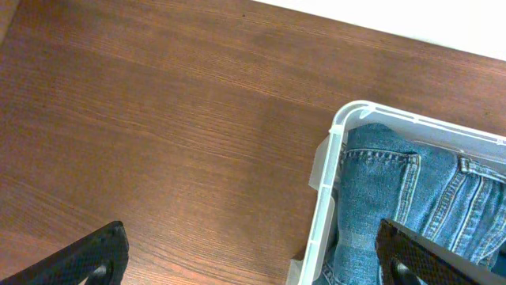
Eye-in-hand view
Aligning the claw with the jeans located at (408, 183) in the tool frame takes 14.7 cm right and 6.9 cm down.
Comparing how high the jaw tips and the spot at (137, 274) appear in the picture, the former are higher.
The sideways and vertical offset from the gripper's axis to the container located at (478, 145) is 22.3 cm right and 4.1 cm down.
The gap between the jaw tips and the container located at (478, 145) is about 27.4 cm.
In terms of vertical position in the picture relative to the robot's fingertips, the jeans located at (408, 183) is further up.
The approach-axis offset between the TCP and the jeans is 13.1 cm.
